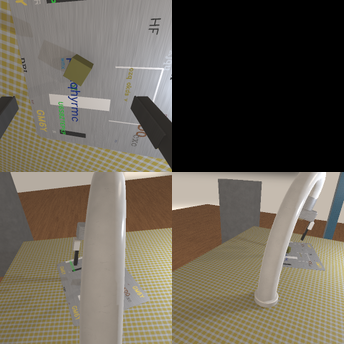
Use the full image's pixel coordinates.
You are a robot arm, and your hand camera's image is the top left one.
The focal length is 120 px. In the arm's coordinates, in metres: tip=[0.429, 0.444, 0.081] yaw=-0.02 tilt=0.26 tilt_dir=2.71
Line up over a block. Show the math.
Block: pixel (78, 69)
Spot straight below the gripper: (86, 77)
Offset right in the picture: about -0.012 m
Offset up in the picture: about 0.012 m
Picture right, in the arm's axes = (cos(yaw), sin(yaw)) = (cos(-0.02), sin(-0.02)) = (1.000, -0.020)
Picture up, in the arm's axes = (-sin(yaw), cos(yaw)) = (0.020, 1.000)
Move = offset right * picture right + offset up * picture up = -0.012 * (1.000, -0.020) + 0.012 * (0.020, 1.000) = (-0.012, 0.012) m
Target = tip + move = (0.429, 0.444) + (-0.012, 0.012) = (0.417, 0.456) m
Length of the move = sqrt((-0.012)^2 + 0.012^2) = 0.017 m
Lined up before moving (within 0.02 m)? 0.017 < 0.02, so yes
